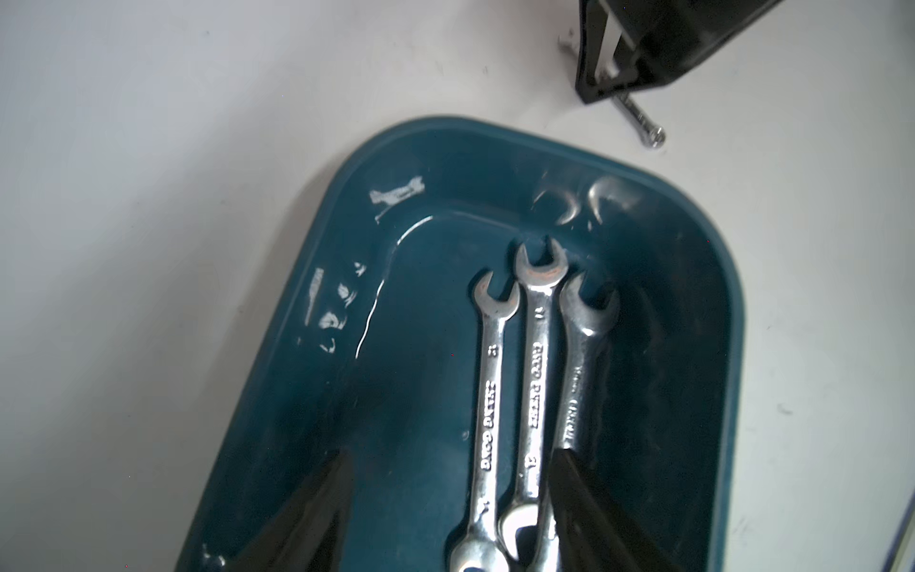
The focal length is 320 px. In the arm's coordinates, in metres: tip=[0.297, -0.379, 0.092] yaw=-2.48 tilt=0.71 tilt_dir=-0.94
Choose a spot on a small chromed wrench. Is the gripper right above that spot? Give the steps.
Small chromed wrench: at (538, 279)
Spot straight below the gripper: (450, 419)
Error right in the picture ≈ 0.050 m
Error up in the picture ≈ 0.069 m
Picture right, in the arm's axes = (cos(yaw), sin(yaw)) = (cos(-2.48), sin(-2.48)) = (-0.789, -0.614)
Picture up, in the arm's axes = (-sin(yaw), cos(yaw)) = (0.614, -0.789)
Move = error right × picture right + error up × picture up = 0.050 × (-0.789, -0.614) + 0.069 × (0.614, -0.789) = (0.003, -0.085) m
New position = tip + move = (0.297, -0.379) + (0.003, -0.085) = (0.300, -0.464) m
Length of the move = √(0.003² + (-0.085)²) = 0.085 m
Lined up (within 0.02 m)? 0.085 ≥ 0.02, so no
